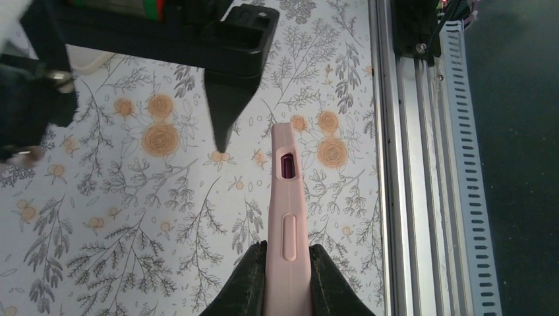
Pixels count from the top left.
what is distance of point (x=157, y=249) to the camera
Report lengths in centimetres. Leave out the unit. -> 29.4
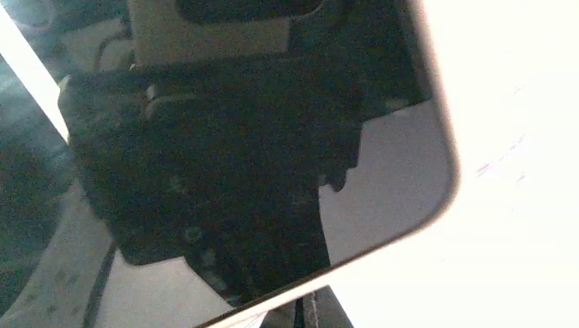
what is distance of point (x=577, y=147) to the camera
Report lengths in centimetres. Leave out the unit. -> 8.4
